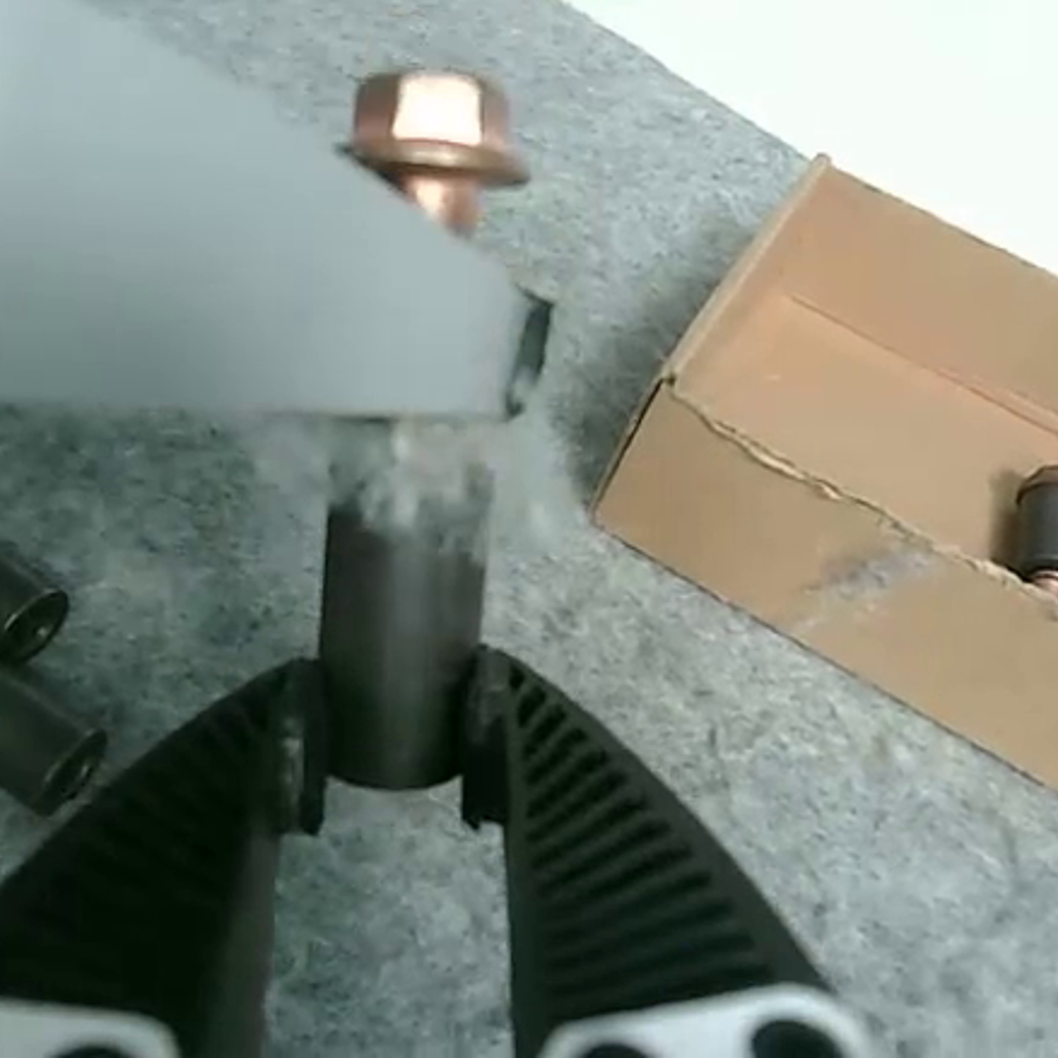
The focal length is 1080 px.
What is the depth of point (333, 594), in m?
0.125
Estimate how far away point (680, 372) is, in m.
0.247
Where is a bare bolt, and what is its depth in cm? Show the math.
Pixel: (432, 128)
Edges: (367, 79), (508, 184)
Size in the image = √((508 − 367)² + (184 − 79)²) = 176 px
Physical size ≈ 1.6 cm
Depth = focal length × physical size / size in the image = 1080 × 1.6 / 176 = 9.8 cm
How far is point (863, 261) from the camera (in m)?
0.356
